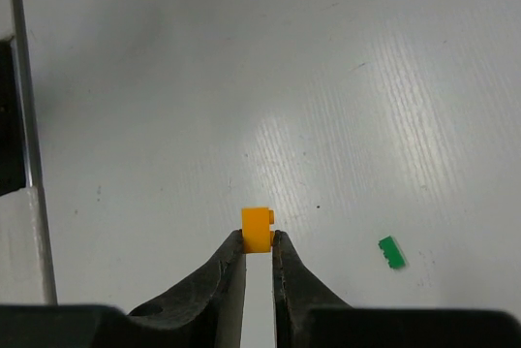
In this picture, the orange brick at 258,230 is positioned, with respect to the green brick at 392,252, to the left.
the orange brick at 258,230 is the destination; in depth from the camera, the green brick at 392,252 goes closer
